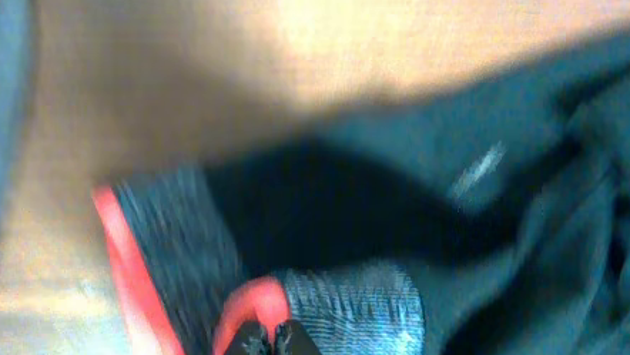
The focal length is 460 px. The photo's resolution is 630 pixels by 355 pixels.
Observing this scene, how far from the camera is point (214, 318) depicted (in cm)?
18.1

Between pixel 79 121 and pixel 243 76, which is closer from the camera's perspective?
pixel 79 121

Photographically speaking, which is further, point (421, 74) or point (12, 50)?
point (421, 74)

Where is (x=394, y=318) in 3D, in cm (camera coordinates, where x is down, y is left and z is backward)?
(5.5, -3.1, -18.5)

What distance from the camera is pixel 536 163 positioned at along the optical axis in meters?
0.251

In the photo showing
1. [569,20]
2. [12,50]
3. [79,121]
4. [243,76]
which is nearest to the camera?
[12,50]

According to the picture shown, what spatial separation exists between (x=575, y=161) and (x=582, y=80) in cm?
5.2

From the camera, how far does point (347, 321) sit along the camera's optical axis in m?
0.171

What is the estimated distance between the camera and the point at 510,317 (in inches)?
8.73

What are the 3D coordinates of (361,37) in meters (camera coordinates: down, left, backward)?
(-0.074, -0.024, -0.250)

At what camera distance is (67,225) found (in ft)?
0.649

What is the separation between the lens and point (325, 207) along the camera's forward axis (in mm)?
216

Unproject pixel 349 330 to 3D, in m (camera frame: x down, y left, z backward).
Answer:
(0.056, -0.012, -0.171)

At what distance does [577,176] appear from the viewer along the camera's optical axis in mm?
247

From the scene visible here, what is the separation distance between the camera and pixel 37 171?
0.197 metres

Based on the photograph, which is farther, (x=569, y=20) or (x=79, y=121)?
(x=569, y=20)

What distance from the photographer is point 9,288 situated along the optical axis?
0.188 m

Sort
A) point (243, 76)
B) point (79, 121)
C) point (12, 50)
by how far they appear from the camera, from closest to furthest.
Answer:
1. point (12, 50)
2. point (79, 121)
3. point (243, 76)

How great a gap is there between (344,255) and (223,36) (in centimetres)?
12.3

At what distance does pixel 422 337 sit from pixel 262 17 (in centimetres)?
16.9

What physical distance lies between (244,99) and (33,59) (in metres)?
0.099

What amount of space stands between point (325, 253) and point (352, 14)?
0.129 meters

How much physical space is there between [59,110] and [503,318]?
227 millimetres
